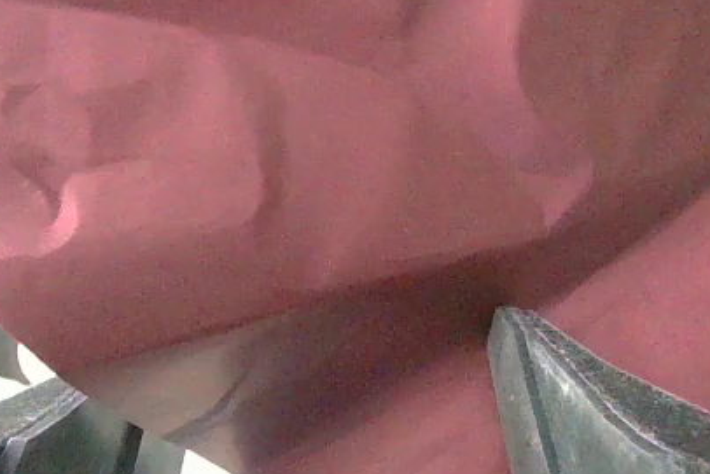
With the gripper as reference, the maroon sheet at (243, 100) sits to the left.
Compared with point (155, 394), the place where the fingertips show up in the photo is higher.
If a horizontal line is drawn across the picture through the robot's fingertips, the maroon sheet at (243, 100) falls above it.
